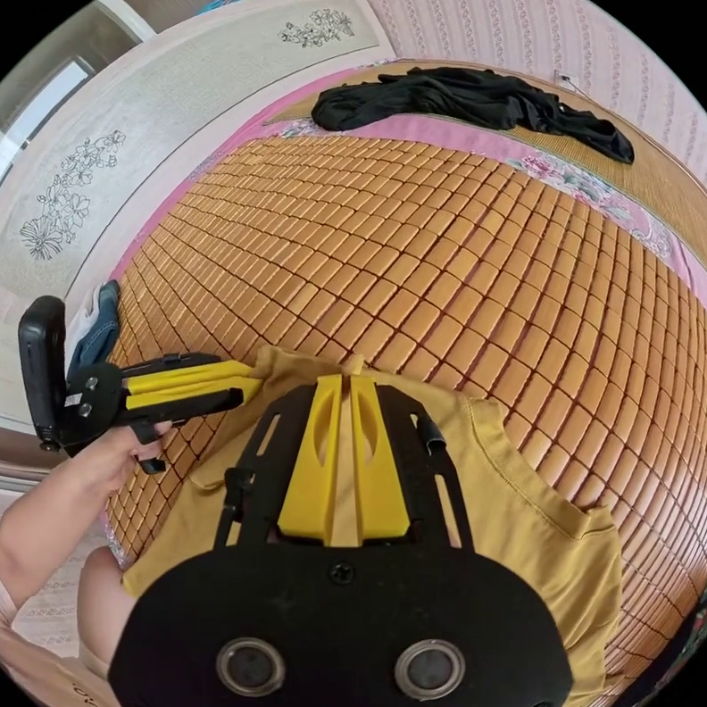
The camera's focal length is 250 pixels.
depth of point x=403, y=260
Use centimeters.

28.6

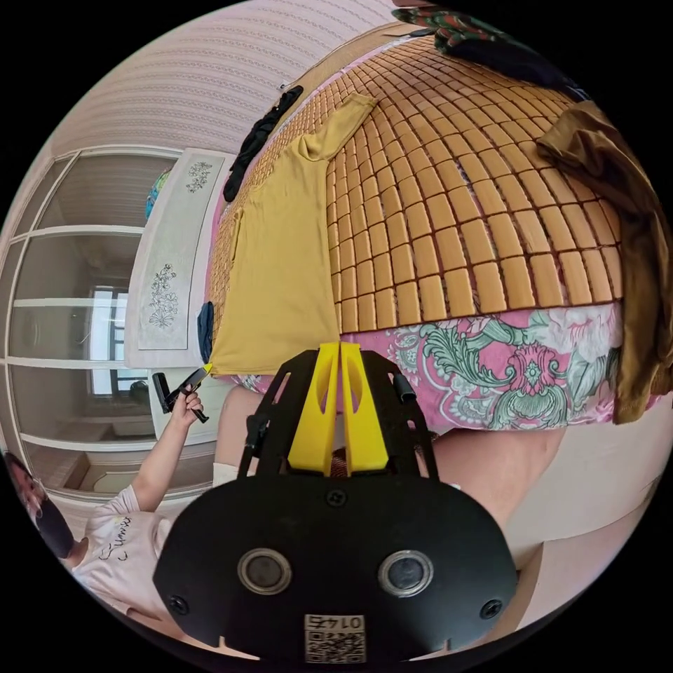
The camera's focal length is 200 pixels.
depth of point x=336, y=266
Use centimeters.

23.3

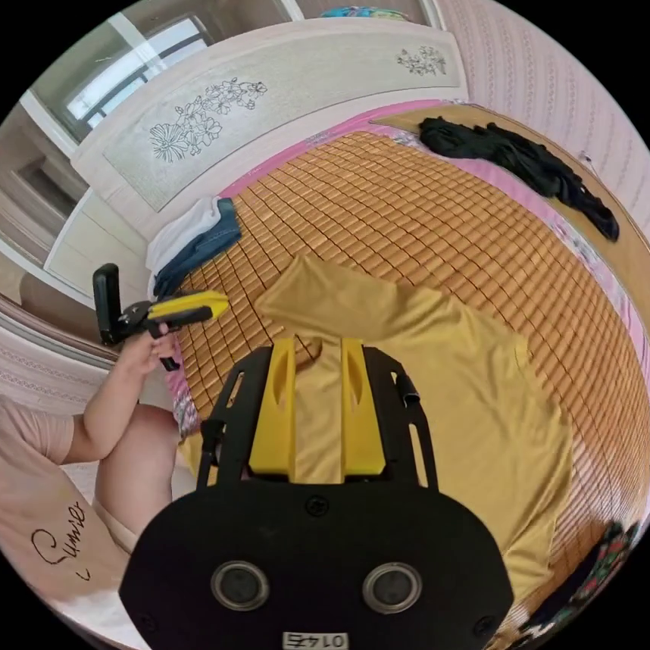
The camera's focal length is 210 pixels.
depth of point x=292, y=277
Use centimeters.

47.2

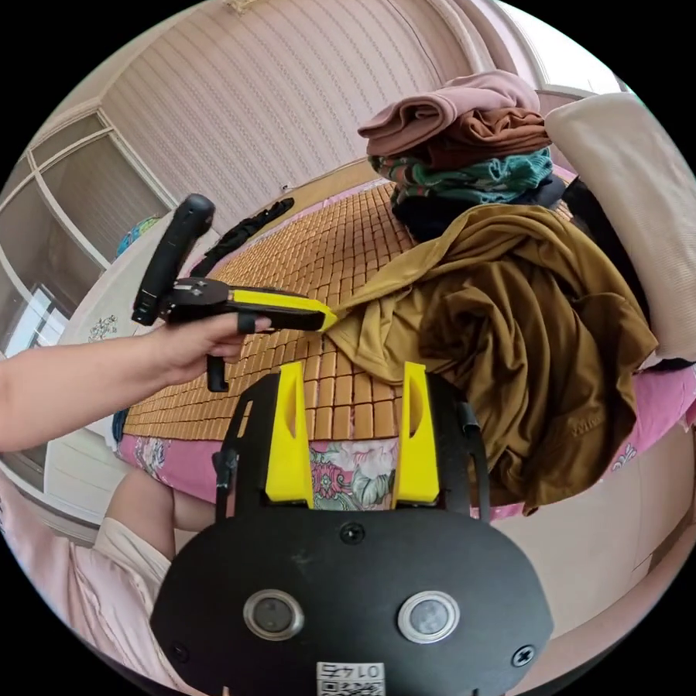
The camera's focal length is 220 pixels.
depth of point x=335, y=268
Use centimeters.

41.2

